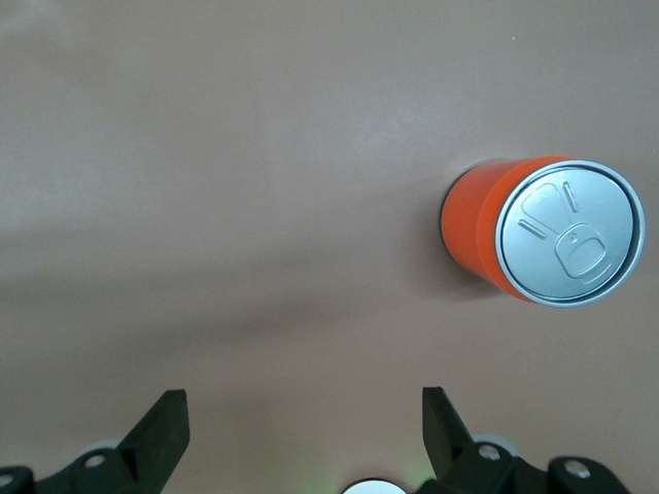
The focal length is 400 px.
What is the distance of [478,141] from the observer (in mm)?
620

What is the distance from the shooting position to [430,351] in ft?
2.229

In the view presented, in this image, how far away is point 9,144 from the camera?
0.628 meters

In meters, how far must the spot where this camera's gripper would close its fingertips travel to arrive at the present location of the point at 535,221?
0.374

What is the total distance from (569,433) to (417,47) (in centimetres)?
70.4

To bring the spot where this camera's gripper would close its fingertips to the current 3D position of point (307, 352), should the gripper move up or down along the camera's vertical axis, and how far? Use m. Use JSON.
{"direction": "down", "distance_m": 0.118}

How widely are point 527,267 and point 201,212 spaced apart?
481 millimetres

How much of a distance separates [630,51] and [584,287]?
40.4 centimetres

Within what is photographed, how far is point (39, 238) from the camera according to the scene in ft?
2.141

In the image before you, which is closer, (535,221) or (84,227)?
(535,221)

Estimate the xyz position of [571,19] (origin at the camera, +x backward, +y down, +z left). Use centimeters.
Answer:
(-58.9, -34.3, -35.8)

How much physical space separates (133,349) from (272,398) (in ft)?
0.836

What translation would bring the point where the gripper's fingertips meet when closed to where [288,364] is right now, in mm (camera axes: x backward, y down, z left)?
(-522, 141, 64)

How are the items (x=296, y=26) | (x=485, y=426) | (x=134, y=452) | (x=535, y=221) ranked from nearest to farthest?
(x=134, y=452)
(x=535, y=221)
(x=296, y=26)
(x=485, y=426)

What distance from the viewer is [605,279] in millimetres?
451

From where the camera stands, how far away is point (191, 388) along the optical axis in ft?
2.278

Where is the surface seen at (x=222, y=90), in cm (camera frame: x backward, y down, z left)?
(-61.1, -24.5, 16.8)

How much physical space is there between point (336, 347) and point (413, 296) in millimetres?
156

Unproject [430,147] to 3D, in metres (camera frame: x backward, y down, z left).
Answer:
(-0.623, -0.158, -0.155)

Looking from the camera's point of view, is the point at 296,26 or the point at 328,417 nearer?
the point at 296,26

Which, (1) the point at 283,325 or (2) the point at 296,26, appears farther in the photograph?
(1) the point at 283,325

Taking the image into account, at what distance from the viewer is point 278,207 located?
0.641m

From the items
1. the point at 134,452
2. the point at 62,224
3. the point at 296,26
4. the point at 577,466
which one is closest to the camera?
the point at 577,466

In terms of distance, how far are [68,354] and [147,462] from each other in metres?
0.702

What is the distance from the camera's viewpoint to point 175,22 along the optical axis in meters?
0.595

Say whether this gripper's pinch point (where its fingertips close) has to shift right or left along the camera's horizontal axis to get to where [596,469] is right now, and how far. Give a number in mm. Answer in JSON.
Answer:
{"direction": "right", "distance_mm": 73}

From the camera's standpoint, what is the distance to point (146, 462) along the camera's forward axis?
123mm
